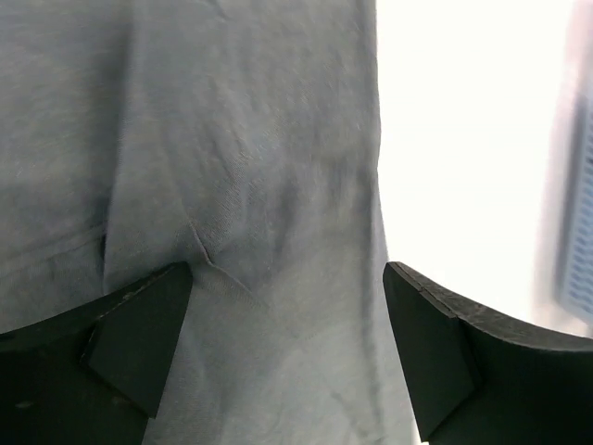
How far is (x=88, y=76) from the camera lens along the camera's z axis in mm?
120

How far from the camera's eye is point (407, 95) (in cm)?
21.2

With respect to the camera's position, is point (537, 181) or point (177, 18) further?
point (537, 181)

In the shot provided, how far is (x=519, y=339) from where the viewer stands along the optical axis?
0.068m

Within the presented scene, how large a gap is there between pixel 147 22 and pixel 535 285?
1.325ft

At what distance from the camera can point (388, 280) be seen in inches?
5.61

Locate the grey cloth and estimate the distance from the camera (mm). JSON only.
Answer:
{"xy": [250, 139], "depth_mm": 151}

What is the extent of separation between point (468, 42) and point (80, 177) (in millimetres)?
242

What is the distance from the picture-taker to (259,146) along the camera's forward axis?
0.505ft

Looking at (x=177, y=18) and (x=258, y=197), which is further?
(x=258, y=197)

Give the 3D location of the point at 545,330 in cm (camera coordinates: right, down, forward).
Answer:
(5.2, 2.2, 7.5)

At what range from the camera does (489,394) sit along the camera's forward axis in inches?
2.68

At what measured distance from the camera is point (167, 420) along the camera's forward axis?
152 mm

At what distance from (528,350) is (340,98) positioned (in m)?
0.148

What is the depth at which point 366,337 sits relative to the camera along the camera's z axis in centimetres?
20.8

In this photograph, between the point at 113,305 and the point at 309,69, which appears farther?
the point at 309,69

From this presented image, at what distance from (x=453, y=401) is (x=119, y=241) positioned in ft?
0.384

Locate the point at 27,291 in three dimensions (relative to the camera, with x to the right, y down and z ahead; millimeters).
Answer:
(-91, 21, 120)
